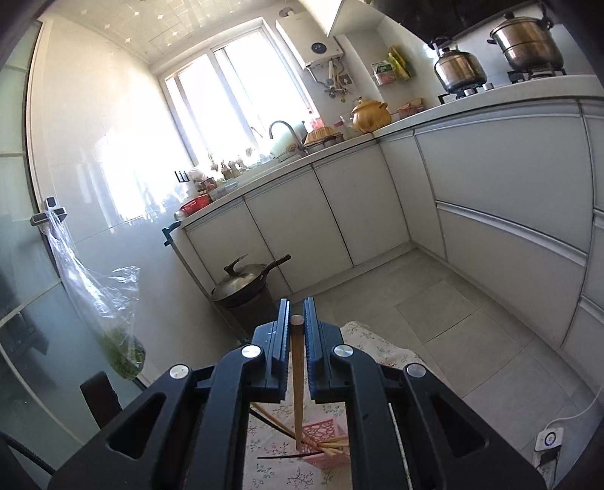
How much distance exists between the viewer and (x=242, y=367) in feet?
0.225

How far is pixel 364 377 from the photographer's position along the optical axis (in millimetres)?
62

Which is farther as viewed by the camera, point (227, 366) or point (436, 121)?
point (436, 121)

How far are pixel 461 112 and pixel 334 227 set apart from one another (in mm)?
913

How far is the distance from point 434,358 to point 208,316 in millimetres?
1069

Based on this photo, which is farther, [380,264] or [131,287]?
[380,264]

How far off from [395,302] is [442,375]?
505mm

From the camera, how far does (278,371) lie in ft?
0.225

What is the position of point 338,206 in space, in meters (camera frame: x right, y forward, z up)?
(0.223, 1.256, 0.235)

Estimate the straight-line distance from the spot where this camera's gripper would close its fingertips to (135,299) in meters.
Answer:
0.452

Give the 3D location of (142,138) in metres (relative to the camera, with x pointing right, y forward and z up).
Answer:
(-0.939, 1.056, 0.668)

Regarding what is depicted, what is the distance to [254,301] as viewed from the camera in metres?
1.099

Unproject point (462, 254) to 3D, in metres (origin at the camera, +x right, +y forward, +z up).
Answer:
(0.700, 0.812, -0.021)

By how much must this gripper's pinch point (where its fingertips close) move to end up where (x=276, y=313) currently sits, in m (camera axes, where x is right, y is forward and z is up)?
(-0.116, 1.088, -0.310)

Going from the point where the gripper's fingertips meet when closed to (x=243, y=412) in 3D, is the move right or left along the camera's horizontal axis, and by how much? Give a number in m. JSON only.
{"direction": "left", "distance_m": 0.018}

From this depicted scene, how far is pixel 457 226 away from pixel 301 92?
1.548 metres

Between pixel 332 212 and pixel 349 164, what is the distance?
0.930 feet

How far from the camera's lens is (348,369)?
69 mm

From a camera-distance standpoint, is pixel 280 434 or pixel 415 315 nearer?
pixel 280 434

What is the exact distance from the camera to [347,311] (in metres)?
1.174

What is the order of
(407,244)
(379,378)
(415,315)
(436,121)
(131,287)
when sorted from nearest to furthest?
(379,378) → (131,287) → (436,121) → (415,315) → (407,244)

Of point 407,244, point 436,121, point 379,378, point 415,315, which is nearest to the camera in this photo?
point 379,378

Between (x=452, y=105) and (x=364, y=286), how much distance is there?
1.053m

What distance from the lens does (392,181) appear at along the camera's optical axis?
1.222m

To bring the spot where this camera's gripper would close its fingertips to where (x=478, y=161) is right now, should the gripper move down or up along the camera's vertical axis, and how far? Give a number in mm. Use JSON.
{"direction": "up", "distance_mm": 300}

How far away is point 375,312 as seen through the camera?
1.067 m

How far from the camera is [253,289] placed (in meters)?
1.068
